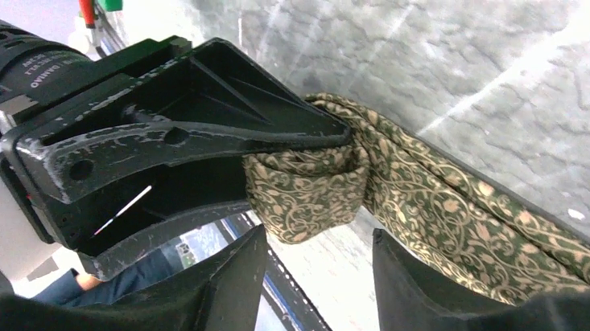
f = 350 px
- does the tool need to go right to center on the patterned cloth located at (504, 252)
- yep
